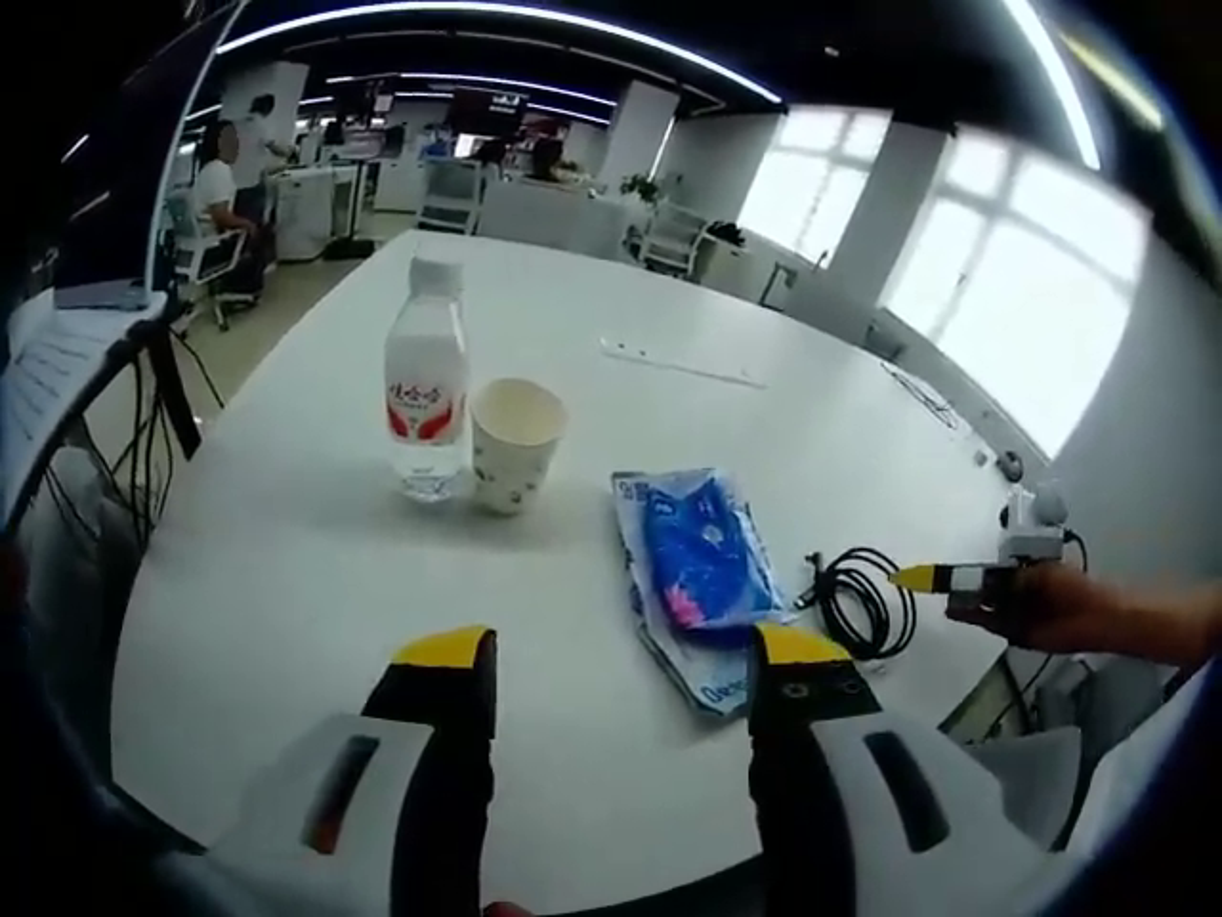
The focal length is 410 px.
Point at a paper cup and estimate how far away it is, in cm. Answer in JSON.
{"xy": [520, 419], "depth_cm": 27.6}
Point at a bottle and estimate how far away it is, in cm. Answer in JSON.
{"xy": [426, 344], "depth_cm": 20.0}
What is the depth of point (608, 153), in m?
4.527
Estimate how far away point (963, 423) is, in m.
1.325
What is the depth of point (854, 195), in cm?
251.6
